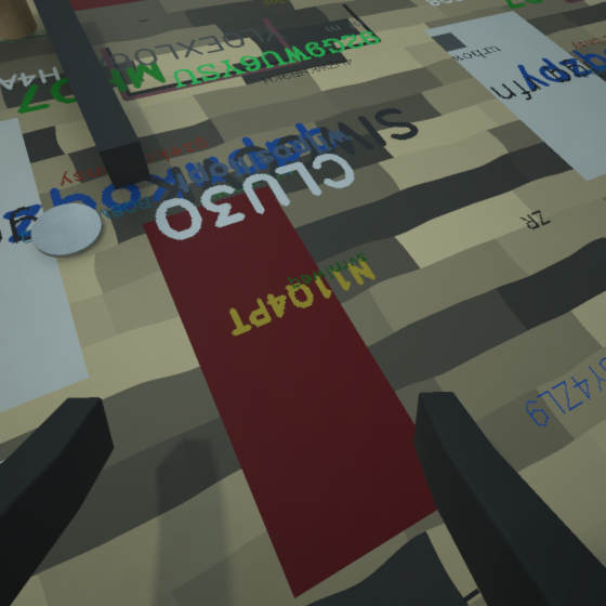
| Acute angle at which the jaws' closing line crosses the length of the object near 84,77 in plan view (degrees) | 62 |
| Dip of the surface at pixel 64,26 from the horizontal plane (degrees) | 0 |
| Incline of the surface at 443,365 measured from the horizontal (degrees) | 0 |
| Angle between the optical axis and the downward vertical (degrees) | 30 |
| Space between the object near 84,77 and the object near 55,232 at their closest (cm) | 1.3 |
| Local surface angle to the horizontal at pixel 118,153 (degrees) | 89 |
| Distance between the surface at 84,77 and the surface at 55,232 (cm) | 7.2 |
